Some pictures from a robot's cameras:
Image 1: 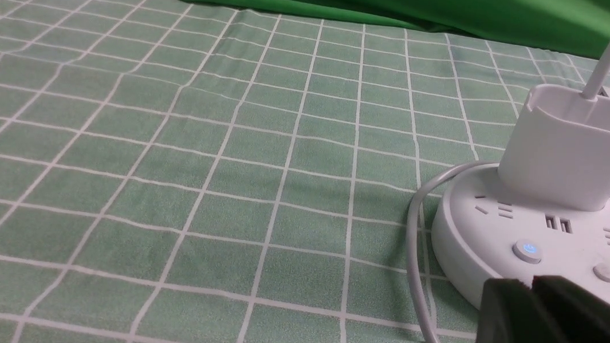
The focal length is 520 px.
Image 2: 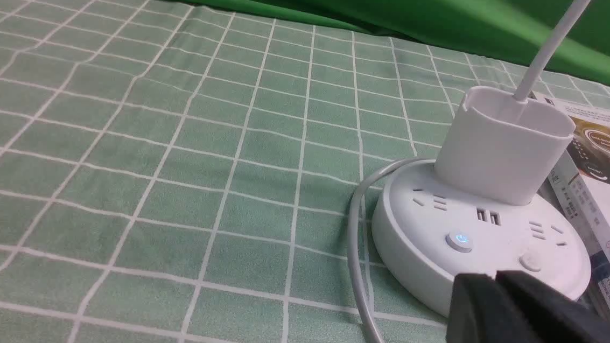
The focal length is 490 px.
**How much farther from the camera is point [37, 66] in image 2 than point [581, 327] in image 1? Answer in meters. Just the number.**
0.328

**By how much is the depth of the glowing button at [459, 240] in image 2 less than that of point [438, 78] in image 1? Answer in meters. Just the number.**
0.237

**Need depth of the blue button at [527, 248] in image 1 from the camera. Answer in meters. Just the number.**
0.278

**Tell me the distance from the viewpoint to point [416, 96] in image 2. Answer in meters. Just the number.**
0.506

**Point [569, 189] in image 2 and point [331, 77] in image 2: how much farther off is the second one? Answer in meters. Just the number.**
0.141

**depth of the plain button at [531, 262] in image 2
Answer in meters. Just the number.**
0.282

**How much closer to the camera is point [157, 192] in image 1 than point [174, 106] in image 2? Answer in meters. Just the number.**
0.070

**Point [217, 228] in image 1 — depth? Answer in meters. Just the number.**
0.316

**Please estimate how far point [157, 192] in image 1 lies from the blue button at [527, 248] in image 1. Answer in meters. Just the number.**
0.226

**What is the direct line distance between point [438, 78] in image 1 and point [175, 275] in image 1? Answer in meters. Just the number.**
0.347

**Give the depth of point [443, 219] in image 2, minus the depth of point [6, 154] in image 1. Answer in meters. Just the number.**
-0.052

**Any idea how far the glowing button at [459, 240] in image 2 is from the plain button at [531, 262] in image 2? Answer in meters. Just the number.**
0.043

